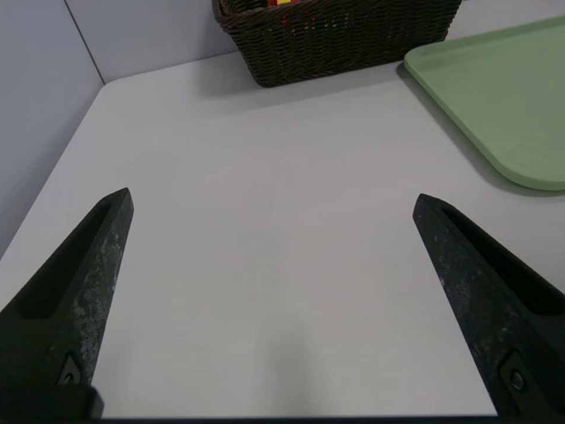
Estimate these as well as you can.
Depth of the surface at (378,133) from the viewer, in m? 0.367 meters
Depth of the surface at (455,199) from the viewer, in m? 0.288 meters
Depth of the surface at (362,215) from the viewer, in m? 0.291 meters
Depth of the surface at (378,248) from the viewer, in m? 0.266 meters
